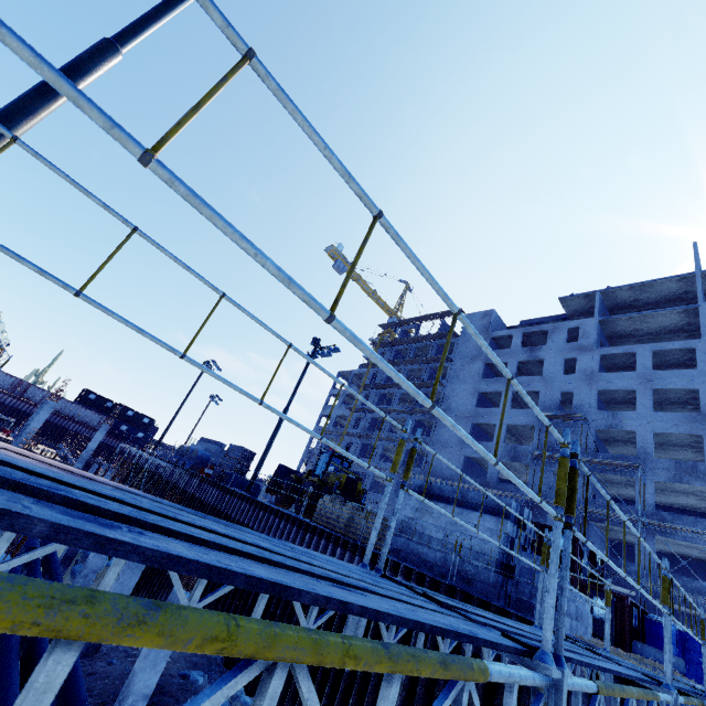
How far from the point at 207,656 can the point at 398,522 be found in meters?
9.47

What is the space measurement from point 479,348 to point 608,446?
17.2 m

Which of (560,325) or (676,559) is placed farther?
(560,325)

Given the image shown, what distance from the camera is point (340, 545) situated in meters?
13.5

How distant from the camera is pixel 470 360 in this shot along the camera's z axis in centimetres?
4569

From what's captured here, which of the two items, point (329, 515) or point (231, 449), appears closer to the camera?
point (329, 515)

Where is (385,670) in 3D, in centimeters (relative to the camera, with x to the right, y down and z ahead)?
(10, 102, 113)

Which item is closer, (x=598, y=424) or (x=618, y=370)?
(x=598, y=424)

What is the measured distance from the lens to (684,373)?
29594 millimetres

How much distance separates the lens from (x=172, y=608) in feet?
2.49

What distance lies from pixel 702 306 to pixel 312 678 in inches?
1612

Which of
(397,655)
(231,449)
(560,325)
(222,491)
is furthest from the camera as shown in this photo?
(560,325)

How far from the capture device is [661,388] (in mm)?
30109

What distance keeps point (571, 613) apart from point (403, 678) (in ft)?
16.0

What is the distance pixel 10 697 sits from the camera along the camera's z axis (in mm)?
8688

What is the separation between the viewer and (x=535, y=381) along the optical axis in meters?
38.1

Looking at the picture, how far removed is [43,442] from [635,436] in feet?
209

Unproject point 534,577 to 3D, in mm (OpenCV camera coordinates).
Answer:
(4771, 5902, 9281)

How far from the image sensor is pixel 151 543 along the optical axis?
856 millimetres

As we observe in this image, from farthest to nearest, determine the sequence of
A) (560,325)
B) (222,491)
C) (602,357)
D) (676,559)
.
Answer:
(560,325), (602,357), (676,559), (222,491)

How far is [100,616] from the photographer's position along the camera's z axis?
66cm

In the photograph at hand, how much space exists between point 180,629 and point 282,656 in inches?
12.1

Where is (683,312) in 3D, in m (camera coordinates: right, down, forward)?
(30.83, -3.76, 32.94)
